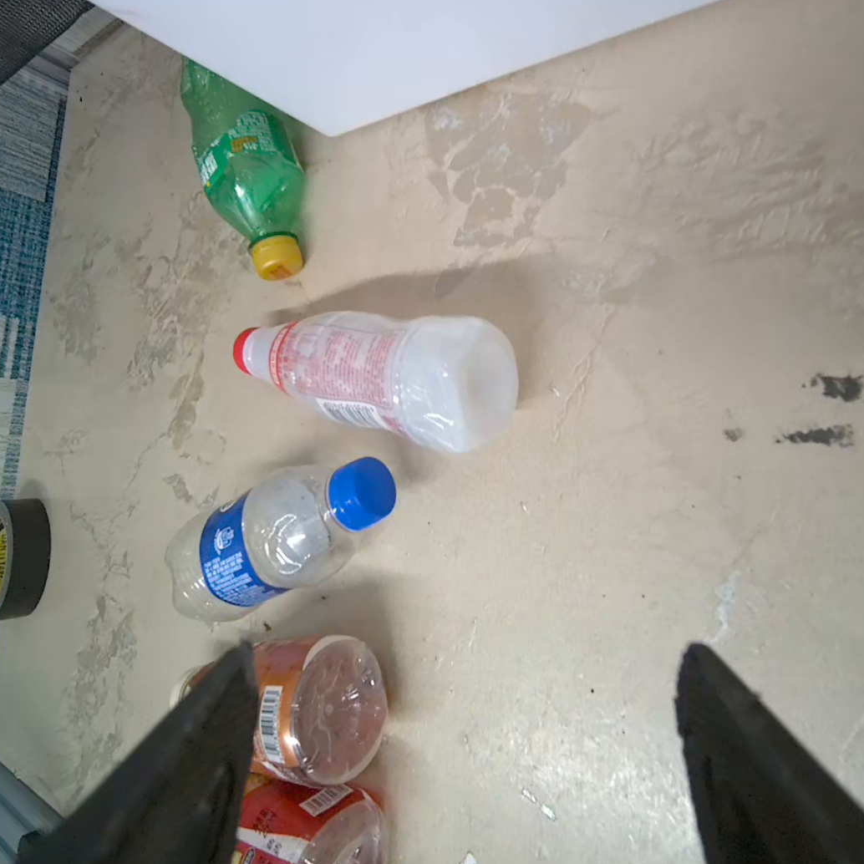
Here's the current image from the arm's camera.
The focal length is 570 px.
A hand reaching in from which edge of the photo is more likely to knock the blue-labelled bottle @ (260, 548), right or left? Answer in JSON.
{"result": "left"}
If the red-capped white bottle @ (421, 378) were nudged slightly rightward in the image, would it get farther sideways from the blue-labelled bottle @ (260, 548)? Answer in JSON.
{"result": "yes"}
